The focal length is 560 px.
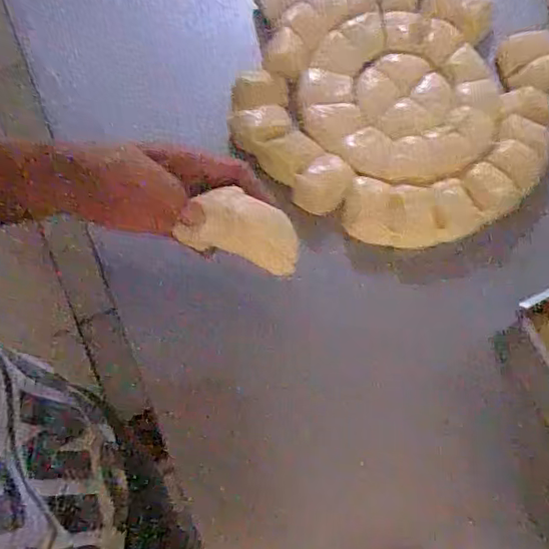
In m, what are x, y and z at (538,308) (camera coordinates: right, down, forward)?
(0.199, 0.025, 0.420)

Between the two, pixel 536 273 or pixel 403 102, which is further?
pixel 403 102

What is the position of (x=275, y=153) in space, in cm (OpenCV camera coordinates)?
(0.0, -10.4, 47.9)

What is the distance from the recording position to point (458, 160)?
0.476 m

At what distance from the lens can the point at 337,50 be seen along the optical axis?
52.7 centimetres

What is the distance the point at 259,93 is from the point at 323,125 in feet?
0.220

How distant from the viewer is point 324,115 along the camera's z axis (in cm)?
49.9

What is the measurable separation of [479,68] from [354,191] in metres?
0.175

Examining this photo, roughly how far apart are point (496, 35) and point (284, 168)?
25.7 centimetres

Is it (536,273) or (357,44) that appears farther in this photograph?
(357,44)

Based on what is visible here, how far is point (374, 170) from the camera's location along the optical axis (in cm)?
47.9

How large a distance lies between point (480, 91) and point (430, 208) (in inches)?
4.96

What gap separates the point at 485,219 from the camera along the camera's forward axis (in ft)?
1.532

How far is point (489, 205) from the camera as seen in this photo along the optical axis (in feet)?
1.531

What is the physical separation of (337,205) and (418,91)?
13.3cm

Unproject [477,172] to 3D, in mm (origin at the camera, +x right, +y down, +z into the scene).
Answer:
(171, -86, 472)

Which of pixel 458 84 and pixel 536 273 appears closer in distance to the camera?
pixel 536 273

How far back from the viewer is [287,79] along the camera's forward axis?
0.509m

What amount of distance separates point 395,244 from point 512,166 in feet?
0.394

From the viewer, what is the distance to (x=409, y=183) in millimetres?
472

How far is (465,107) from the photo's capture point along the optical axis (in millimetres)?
491
